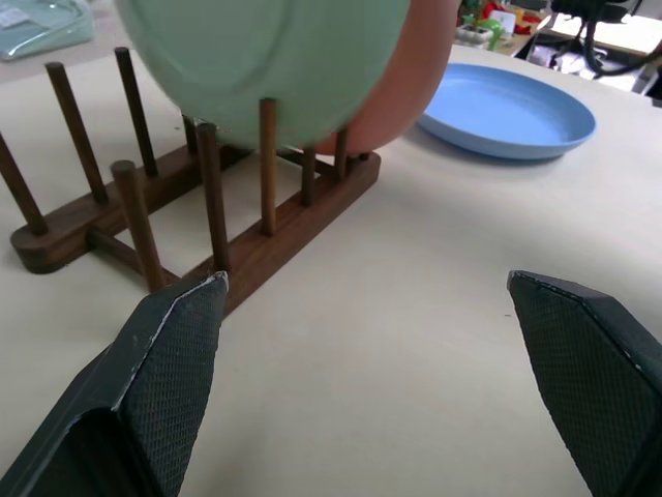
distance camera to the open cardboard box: Not in view.
